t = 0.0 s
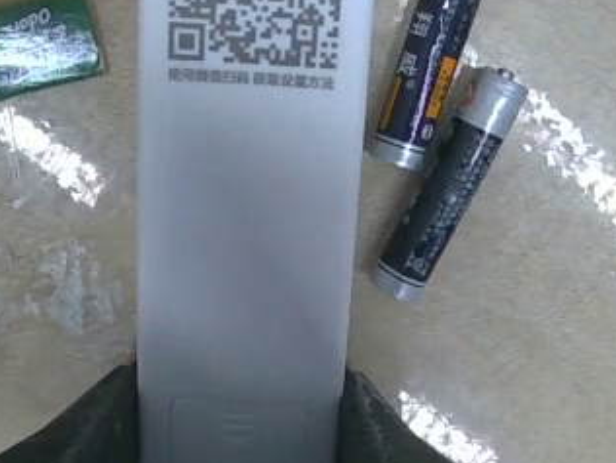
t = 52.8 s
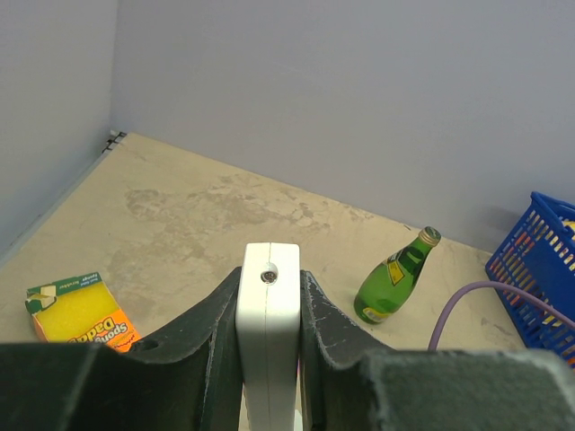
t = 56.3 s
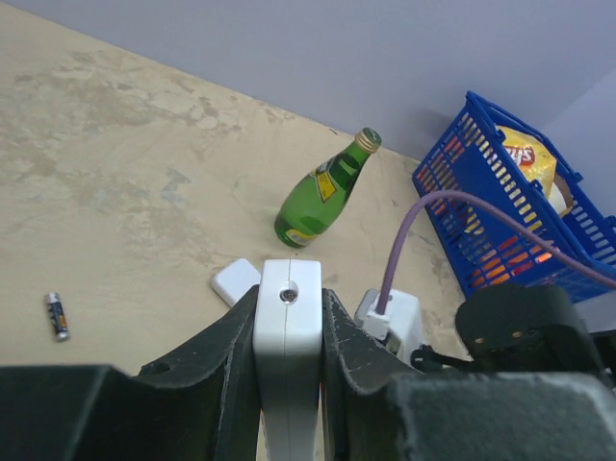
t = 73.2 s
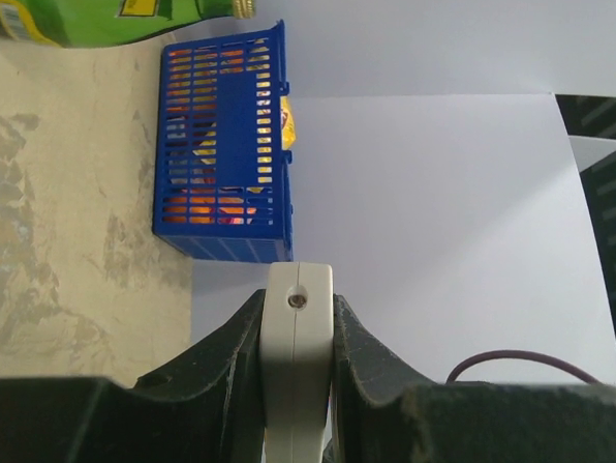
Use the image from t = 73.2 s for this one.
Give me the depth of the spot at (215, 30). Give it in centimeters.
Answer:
76.0 centimeters
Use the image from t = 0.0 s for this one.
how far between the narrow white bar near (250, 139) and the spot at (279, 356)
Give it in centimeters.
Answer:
3.6 centimeters
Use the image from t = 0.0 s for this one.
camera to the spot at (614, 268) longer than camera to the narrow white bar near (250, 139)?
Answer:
yes
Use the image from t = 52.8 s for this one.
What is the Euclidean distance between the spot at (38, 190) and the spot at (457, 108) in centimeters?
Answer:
74.2 centimeters
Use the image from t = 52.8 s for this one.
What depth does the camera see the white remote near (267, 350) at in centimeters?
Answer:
10.8 centimeters
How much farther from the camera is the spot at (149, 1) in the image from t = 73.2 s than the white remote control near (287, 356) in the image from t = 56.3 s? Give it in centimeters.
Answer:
17.8 centimeters
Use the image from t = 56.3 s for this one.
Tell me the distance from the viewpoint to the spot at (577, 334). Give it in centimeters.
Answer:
21.2 centimeters
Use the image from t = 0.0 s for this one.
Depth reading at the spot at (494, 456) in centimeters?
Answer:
15.5 centimeters
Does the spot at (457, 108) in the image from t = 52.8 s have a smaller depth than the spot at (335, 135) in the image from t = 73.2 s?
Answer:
yes
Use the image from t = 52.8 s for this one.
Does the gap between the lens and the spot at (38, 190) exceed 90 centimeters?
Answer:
no
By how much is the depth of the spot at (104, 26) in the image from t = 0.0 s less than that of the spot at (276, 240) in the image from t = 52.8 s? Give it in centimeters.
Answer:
50.7 centimeters
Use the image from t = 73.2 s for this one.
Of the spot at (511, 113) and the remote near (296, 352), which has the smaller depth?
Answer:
the remote near (296, 352)
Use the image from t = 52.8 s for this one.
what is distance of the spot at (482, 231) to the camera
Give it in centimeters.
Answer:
86.5 centimeters
